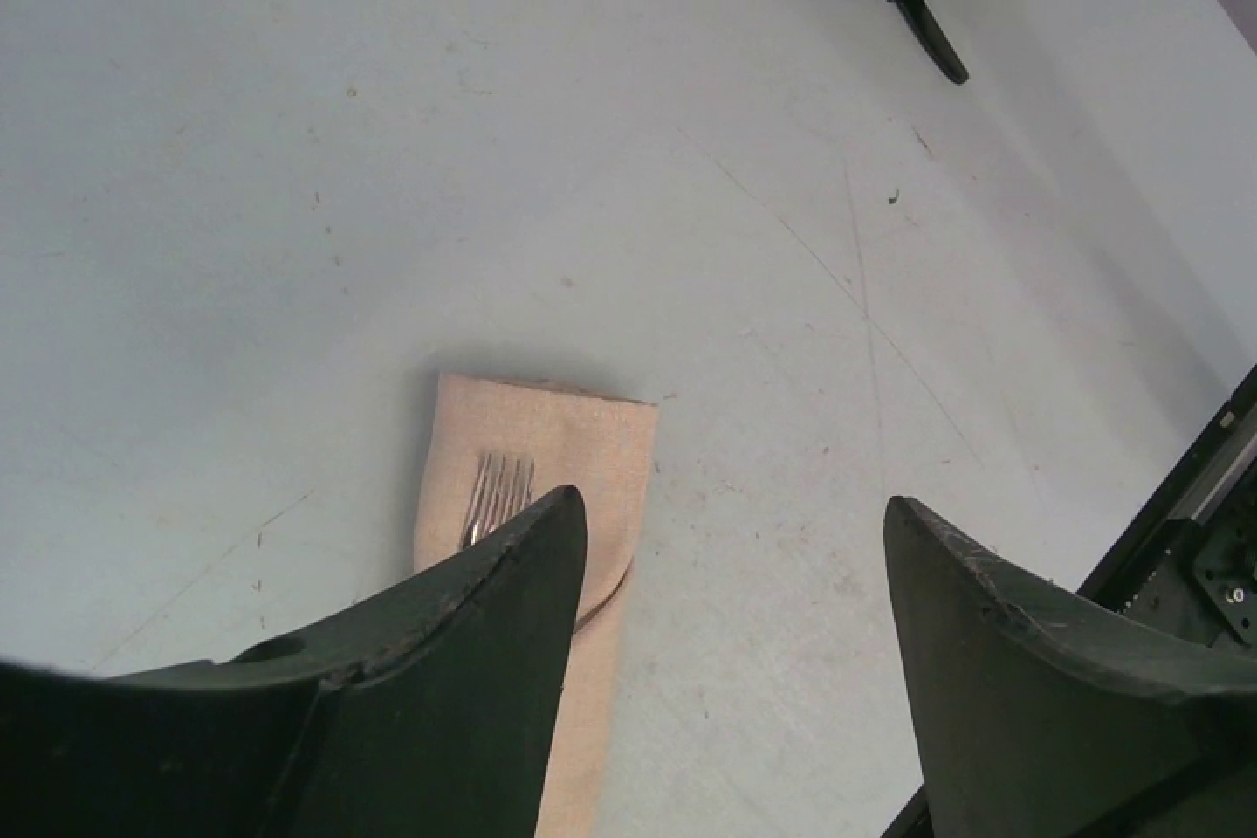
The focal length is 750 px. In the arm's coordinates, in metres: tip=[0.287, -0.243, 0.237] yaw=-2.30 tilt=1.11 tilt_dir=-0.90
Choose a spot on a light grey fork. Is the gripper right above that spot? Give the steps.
Light grey fork: pixel (503, 475)
Spot straight below the gripper: (585, 550)
Gap right in the image ≈ -0.041 m
Gap up in the image ≈ 0.032 m
Image right, in the arm's axes = (cos(yaw), sin(yaw)) = (cos(-2.30), sin(-2.30)) = (-0.666, -0.746)
Image up, in the arm's axes = (-sin(yaw), cos(yaw)) = (0.746, -0.666)
Move = gap right × image right + gap up × image up = -0.041 × (-0.666, -0.746) + 0.032 × (0.746, -0.666) = (0.051, 0.009) m
Target = tip + move = (0.287, -0.243) + (0.051, 0.009) = (0.338, -0.234) m
Distance to move = √(0.051² + 0.009²) = 0.052 m
Lined up (within 0.02 m)? 0.052 ≥ 0.02, so no
